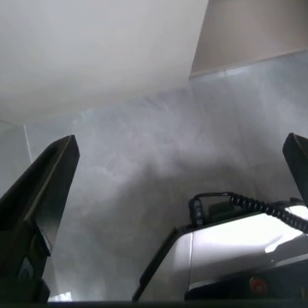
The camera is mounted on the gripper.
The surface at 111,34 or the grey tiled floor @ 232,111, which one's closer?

surface at 111,34

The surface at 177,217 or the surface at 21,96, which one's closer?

surface at 21,96

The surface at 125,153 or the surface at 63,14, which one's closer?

surface at 63,14

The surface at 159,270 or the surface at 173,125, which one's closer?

surface at 159,270

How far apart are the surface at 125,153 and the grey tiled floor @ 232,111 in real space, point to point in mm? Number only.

294

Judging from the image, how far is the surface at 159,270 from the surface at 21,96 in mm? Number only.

376

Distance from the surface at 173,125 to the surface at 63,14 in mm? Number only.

450

